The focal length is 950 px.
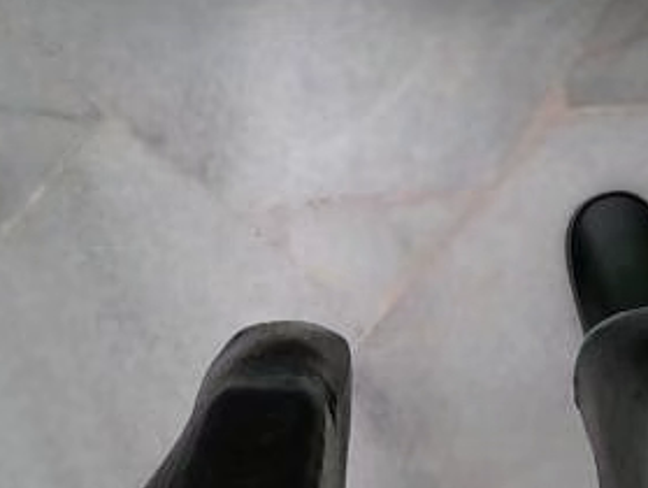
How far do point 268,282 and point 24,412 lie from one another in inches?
8.24

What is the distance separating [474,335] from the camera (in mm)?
627

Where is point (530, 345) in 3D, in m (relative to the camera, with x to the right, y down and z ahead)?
(0.140, 0.068, 0.619)

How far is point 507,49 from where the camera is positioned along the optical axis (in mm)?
613

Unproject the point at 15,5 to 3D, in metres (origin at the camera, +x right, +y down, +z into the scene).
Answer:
(-0.214, -0.166, 0.683)

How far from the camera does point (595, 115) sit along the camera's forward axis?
0.604 m

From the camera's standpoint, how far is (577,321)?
0.612 m

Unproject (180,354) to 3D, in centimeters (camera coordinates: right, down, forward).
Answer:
(-10.1, 7.9, 67.2)

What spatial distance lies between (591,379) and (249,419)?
4.6 centimetres

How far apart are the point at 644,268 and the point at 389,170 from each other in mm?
180

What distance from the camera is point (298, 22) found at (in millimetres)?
641

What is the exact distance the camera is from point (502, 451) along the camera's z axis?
62.8cm

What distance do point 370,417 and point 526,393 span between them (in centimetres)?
10.9

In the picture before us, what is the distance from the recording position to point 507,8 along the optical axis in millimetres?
612

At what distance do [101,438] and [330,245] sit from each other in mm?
222

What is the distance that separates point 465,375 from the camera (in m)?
0.630

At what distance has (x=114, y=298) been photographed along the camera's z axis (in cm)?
67.8

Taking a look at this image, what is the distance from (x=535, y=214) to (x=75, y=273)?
0.327 m
